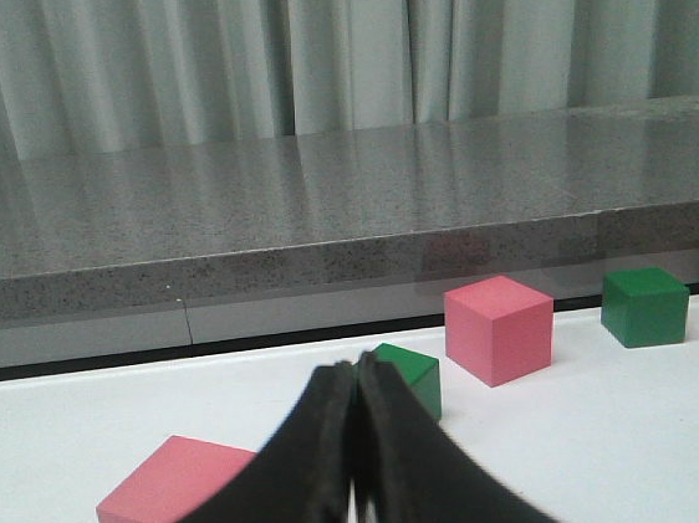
Swinging the camera left or right: which one points it more away from the pink cube near [499, 319]?
[A] left
[B] right
A
If the green cube near [646, 302] drifted to the right in the image, would it gain clearance from the pink cube near [499, 319]?
[A] no
[B] yes
B
Sliding the green cube near [646, 302] straight sideways out of the frame, which way is the longer trip, left or right?
[A] right
[B] left
B
